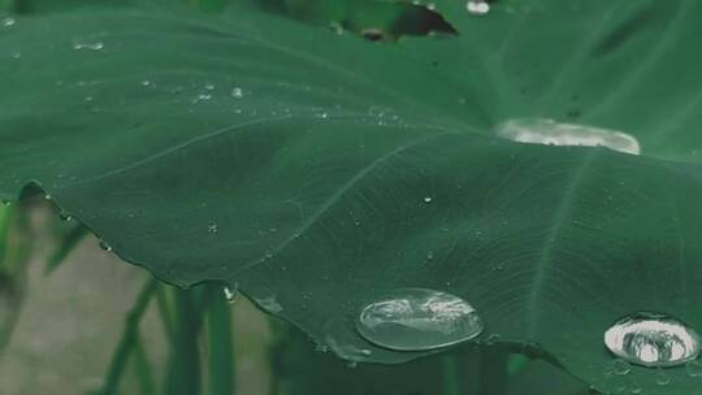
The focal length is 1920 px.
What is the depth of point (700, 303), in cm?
32.4
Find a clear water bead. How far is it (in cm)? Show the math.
Location: (566, 134)
Edges: (495, 127), (638, 143)
Span in the image = √((638 − 495)² + (143 − 127)²) = 144 px
Actual span ≈ 3.1 cm
Depth = focal length × actual span / span in the image = 1920 × 3.1 / 144 = 41.3 cm
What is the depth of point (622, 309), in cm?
32.3
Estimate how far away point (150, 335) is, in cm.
45.8
